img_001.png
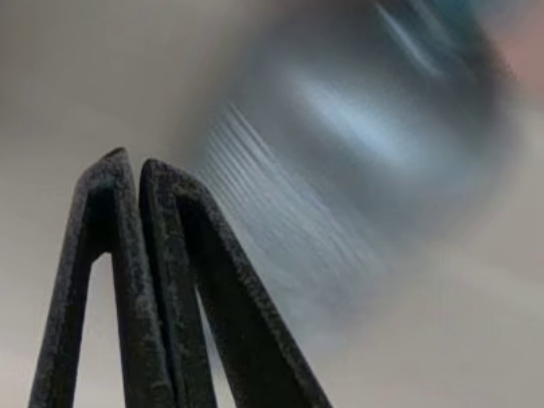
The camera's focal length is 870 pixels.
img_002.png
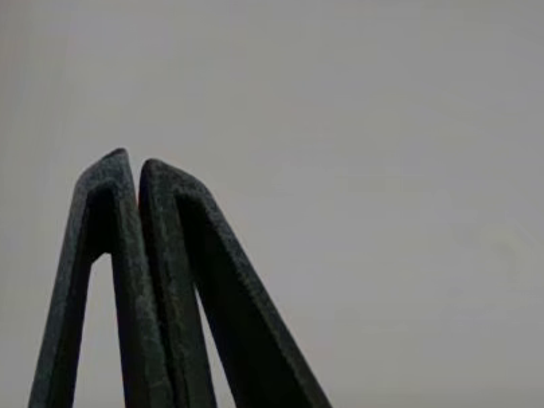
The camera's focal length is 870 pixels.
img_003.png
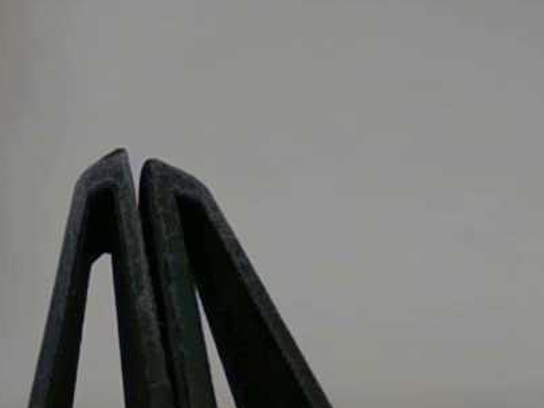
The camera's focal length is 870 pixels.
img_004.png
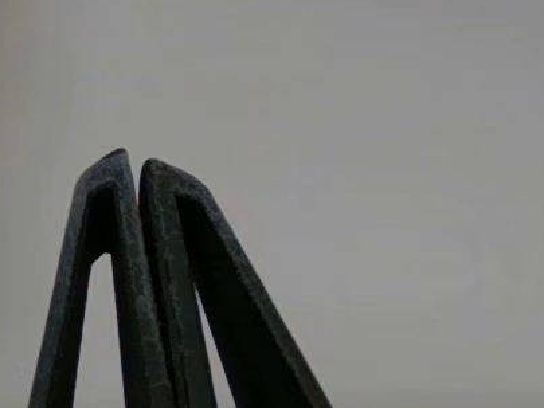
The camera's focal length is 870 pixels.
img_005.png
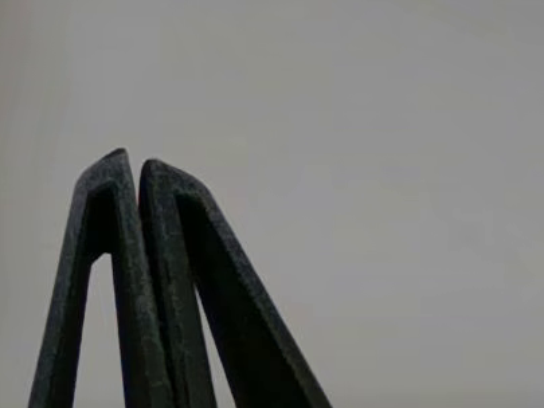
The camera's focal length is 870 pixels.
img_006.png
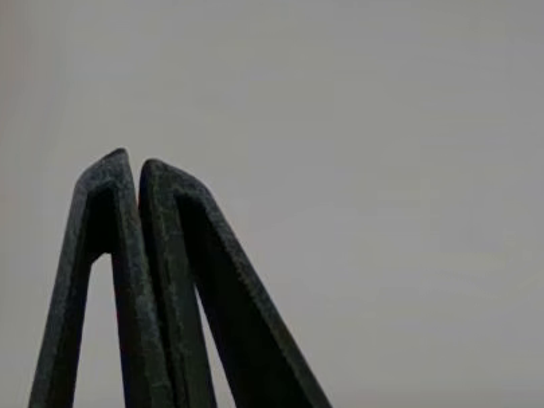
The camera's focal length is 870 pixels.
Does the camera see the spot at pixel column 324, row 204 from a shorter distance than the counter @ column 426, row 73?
Yes.
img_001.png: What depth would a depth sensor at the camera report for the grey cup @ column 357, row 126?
20.9 centimetres.
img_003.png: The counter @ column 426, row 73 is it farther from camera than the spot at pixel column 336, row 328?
Yes.
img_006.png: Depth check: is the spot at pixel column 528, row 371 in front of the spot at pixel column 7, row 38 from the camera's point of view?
Yes.
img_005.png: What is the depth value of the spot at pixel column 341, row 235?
25.1 centimetres.
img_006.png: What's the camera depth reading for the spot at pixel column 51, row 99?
27.1 centimetres.
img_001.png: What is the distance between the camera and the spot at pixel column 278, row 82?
20.7 centimetres.
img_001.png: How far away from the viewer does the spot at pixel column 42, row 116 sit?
32.5 centimetres.
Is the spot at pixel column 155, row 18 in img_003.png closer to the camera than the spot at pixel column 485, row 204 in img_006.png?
No.
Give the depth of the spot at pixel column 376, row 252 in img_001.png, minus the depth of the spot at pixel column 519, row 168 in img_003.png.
-5.8 centimetres.
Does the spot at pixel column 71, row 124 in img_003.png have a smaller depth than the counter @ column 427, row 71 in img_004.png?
Yes.
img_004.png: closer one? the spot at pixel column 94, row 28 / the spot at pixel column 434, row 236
The spot at pixel column 434, row 236.
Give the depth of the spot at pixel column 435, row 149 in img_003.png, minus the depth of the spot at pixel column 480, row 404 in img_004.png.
6.1 centimetres.
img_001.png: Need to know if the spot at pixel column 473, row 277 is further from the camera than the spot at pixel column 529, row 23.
Yes.
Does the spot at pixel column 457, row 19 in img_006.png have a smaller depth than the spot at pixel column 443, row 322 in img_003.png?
No.
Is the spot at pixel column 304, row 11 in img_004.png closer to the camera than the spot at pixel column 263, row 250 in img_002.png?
No.
